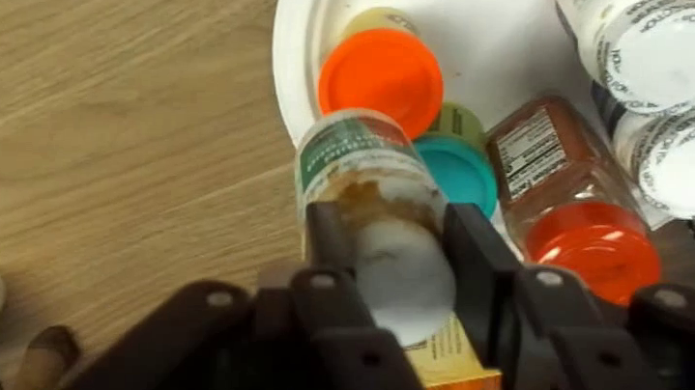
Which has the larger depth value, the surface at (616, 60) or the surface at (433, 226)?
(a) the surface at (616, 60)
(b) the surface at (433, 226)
(a)

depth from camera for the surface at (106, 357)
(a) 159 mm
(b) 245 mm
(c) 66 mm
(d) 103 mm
(d)

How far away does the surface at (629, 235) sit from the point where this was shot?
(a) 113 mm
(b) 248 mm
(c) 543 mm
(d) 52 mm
(b)

